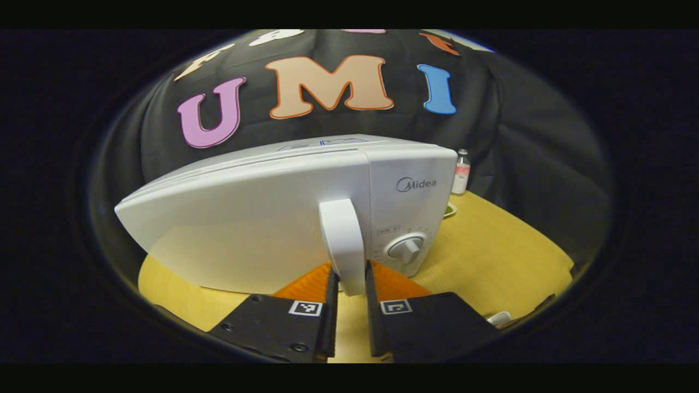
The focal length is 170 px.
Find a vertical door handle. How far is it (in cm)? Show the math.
Position in the image: (342, 240)
Edges: (328, 251), (363, 242)
Size in pixels = √((363 - 328)² + (251 - 242)²) = 36 px
True size ≈ 2.1 cm
Distance from the camera = focal length · true size / size in pixels = 170 · 2.1 / 36 = 9.9 cm
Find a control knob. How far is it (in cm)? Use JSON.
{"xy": [404, 250], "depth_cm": 15.0}
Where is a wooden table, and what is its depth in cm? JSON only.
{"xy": [491, 246], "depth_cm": 25.6}
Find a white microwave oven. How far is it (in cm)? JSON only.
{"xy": [262, 218], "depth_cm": 11.0}
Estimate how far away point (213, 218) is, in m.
0.103
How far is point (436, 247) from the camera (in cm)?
29.1
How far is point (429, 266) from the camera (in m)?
0.253
